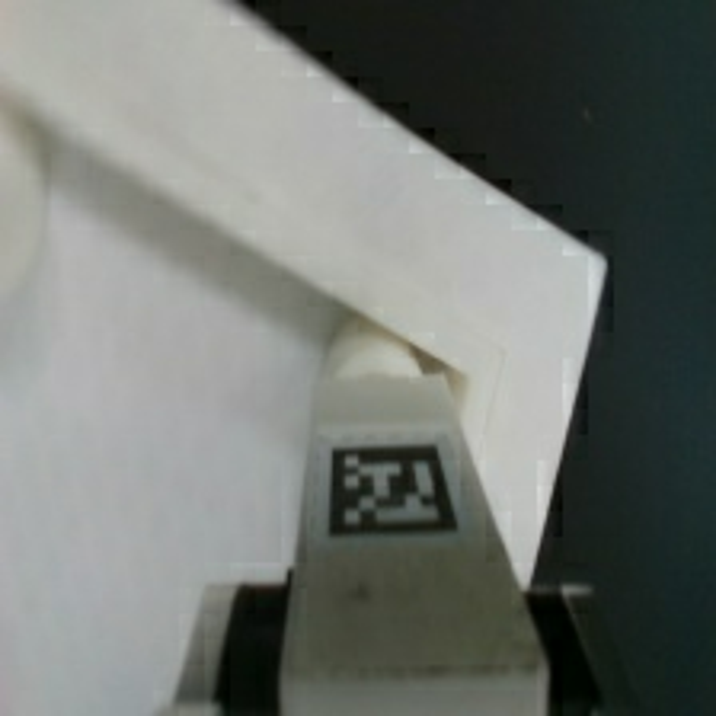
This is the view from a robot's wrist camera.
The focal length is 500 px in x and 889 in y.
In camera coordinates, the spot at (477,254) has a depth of 12.5 cm.
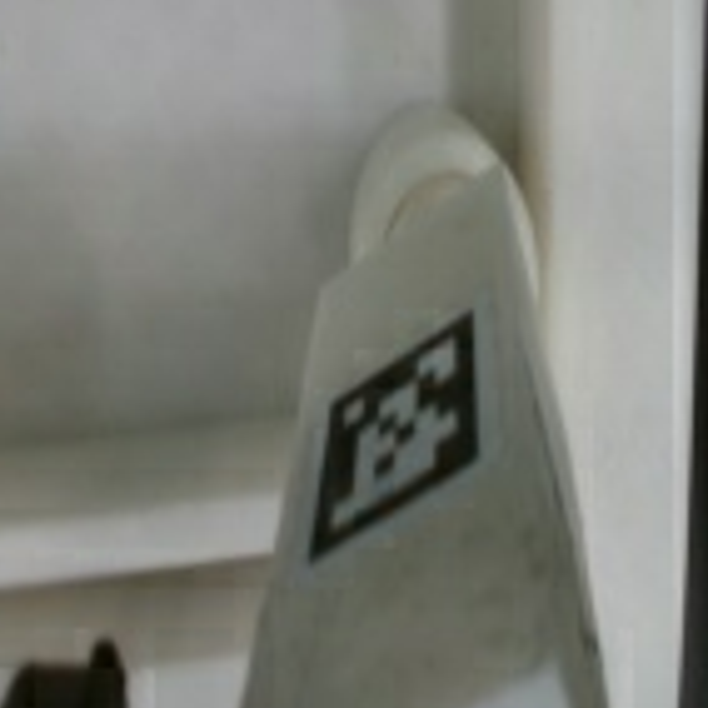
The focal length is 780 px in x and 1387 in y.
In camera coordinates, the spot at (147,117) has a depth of 15.7 cm.
